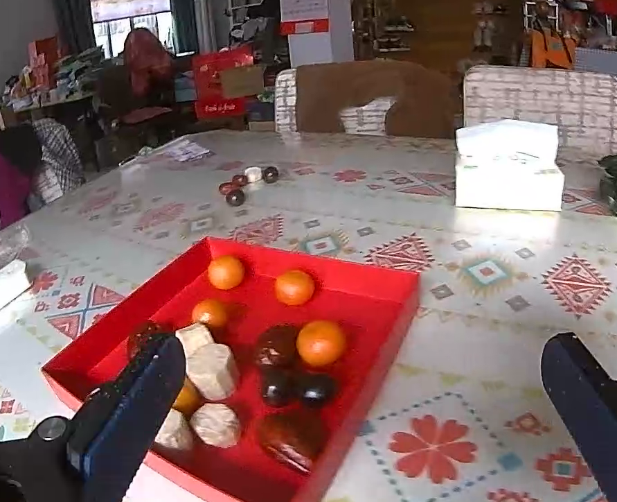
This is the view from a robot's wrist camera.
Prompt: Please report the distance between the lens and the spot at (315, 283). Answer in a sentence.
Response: Along the camera's viewing axis, the spot at (315, 283) is 40.6 cm out.

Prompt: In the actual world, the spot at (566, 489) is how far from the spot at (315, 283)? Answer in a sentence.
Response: The spot at (566, 489) and the spot at (315, 283) are 28.2 cm apart.

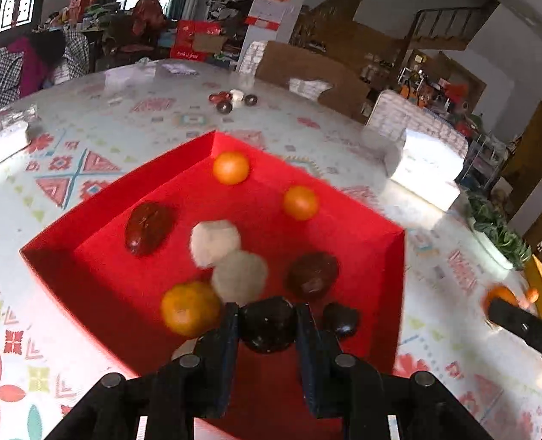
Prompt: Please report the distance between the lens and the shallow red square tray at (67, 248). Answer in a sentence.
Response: Along the camera's viewing axis, the shallow red square tray at (67, 248) is 14.9 cm out.

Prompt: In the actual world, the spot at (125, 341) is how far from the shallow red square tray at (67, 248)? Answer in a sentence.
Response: The spot at (125, 341) and the shallow red square tray at (67, 248) are 8.4 cm apart.

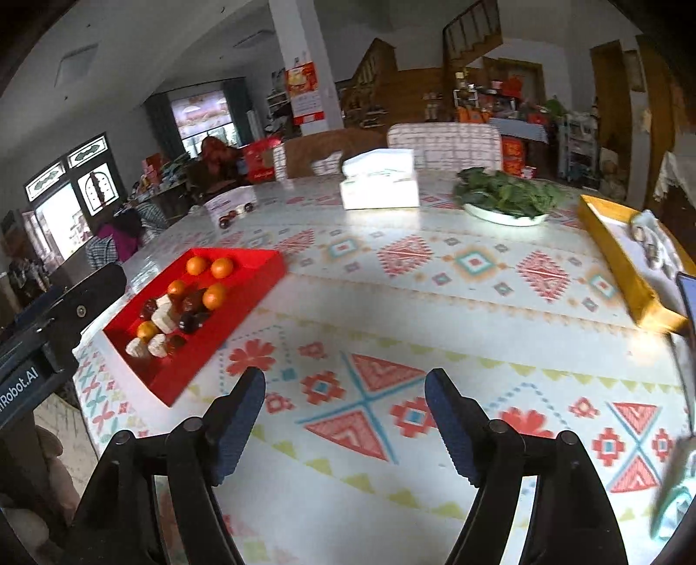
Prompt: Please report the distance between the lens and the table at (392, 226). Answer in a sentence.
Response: Along the camera's viewing axis, the table at (392, 226) is 40.9 cm out.

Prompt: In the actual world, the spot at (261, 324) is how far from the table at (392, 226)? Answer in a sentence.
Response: The spot at (261, 324) and the table at (392, 226) are 25.3 cm apart.

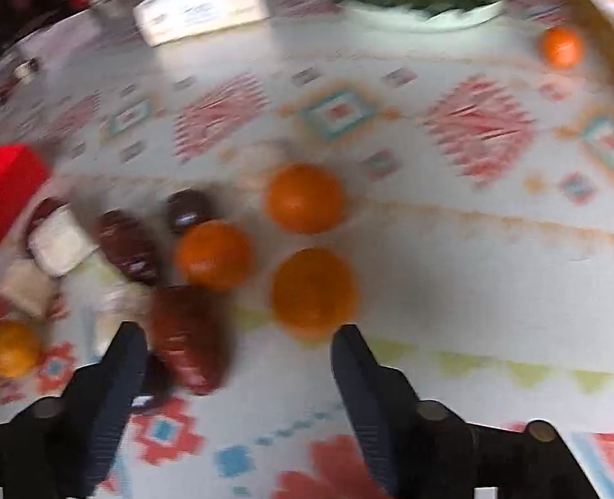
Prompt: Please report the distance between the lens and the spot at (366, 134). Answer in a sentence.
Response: Along the camera's viewing axis, the spot at (366, 134) is 23.2 cm out.

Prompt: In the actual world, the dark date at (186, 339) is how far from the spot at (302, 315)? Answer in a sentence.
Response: The dark date at (186, 339) and the spot at (302, 315) are 4.5 cm apart.

